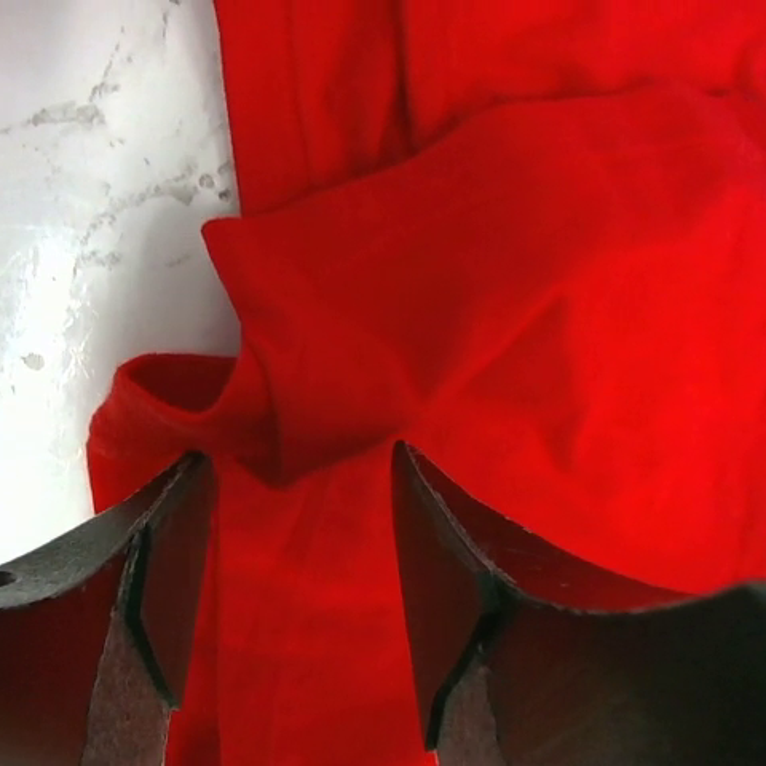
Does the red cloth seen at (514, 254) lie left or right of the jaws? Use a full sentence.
Aligning the TCP with the red cloth seen at (514, 254) requires a shift to the right.

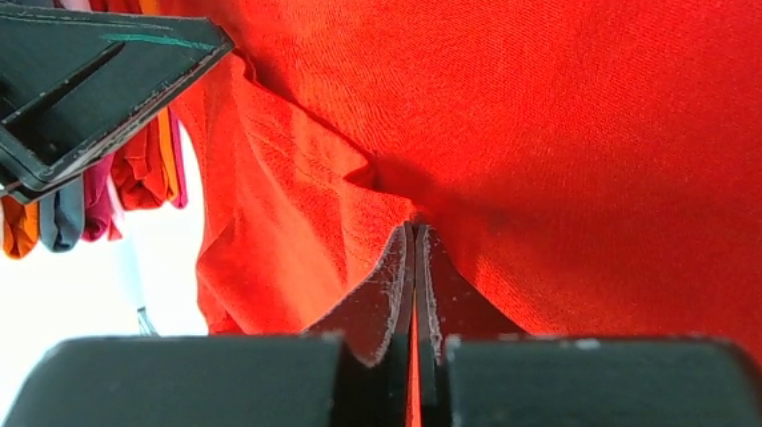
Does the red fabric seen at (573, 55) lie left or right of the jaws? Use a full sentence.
Aligning the TCP with the red fabric seen at (573, 55) requires a shift to the right.

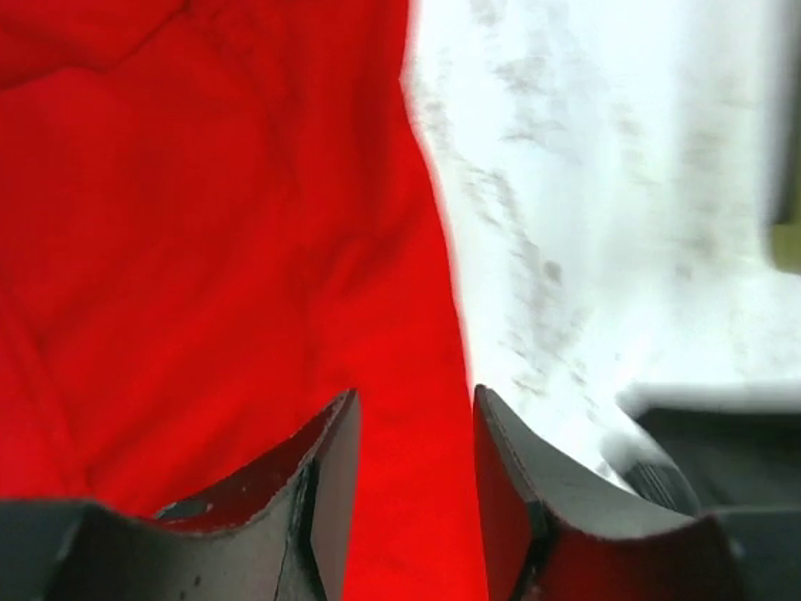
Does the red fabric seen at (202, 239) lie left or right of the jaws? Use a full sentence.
Aligning the TCP with the red fabric seen at (202, 239) requires a shift to the left.

